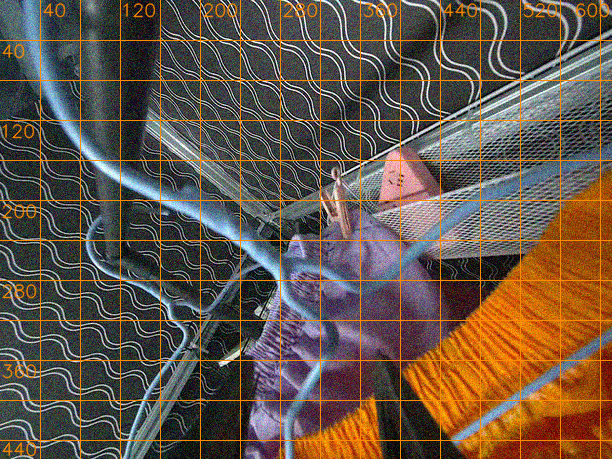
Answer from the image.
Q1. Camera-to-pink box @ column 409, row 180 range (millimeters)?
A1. 317 millimetres

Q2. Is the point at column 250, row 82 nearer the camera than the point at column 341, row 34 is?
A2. no

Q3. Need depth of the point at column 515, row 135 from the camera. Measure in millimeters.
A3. 262 millimetres

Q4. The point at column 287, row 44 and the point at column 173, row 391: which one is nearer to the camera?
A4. the point at column 287, row 44

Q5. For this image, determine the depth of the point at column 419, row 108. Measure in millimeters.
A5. 343 millimetres

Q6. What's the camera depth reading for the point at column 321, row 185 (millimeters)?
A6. 561 millimetres

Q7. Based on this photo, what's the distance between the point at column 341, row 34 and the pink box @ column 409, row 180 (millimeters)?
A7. 194 millimetres

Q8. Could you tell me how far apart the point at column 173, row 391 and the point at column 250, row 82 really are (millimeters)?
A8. 618 millimetres

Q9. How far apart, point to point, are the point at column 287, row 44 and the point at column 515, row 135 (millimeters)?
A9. 311 millimetres

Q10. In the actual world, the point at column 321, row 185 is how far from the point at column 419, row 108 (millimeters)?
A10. 258 millimetres

